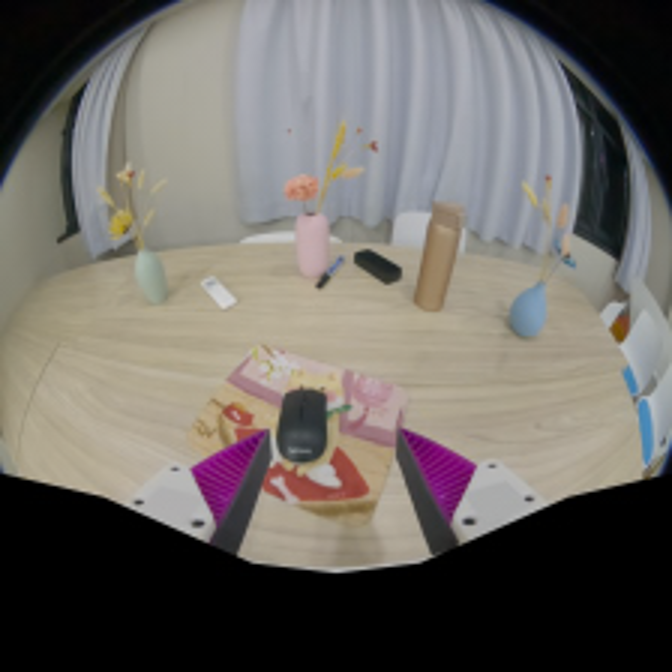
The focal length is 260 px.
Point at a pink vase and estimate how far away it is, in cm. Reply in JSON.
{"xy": [313, 232], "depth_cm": 49.8}
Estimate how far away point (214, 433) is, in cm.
30.1
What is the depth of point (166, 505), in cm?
6.3
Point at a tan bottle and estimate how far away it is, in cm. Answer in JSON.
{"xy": [445, 232], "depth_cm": 39.4}
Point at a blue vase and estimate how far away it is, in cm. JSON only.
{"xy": [526, 316], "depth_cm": 41.4}
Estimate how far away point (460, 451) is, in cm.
29.3
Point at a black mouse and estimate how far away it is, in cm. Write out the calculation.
Pixel: (301, 424)
Endpoints: (280, 426), (325, 426)
Apparent size = 325 − 280 = 45 px
Real size ≈ 5.2 cm
Depth = focal length × real size / apparent size = 260 × 5.2 / 45 = 30.0 cm
